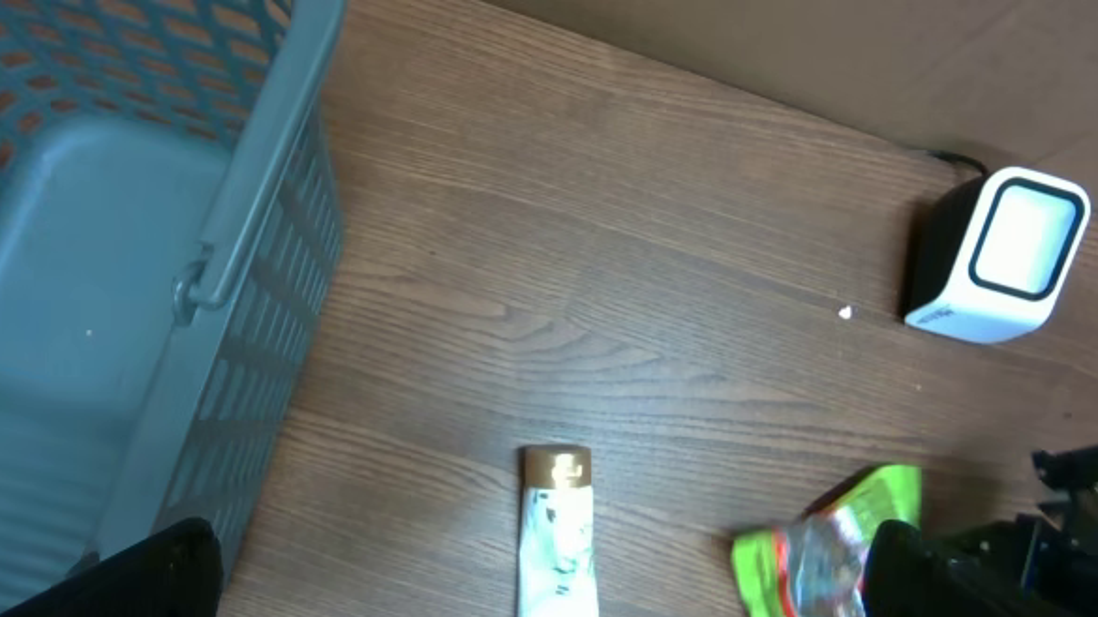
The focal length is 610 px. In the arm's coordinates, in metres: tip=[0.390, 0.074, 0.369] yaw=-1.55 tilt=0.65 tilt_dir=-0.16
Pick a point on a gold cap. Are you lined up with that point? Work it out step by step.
Gold cap: at (554, 466)
Where the gripper would land, going straight down: (463, 471)
Error right in the picture: about 0.063 m
Error up in the picture: about 0.006 m
Picture right, in the arm's axes = (cos(yaw), sin(yaw)) = (cos(-1.55), sin(-1.55)) = (0.021, -1.000)
Picture up, in the arm's axes = (-sin(yaw), cos(yaw)) = (1.000, 0.021)
Move = error right * picture right + error up * picture up = 0.063 * (0.021, -1.000) + 0.006 * (1.000, 0.021) = (0.007, -0.063) m
Goal = tip + move = (0.390, 0.074) + (0.007, -0.063) = (0.397, 0.011) m
Distance to move = sqrt(0.007^2 + (-0.063)^2) = 0.063 m
Lined up (within 0.02 m)? 0.063 >= 0.02, so no
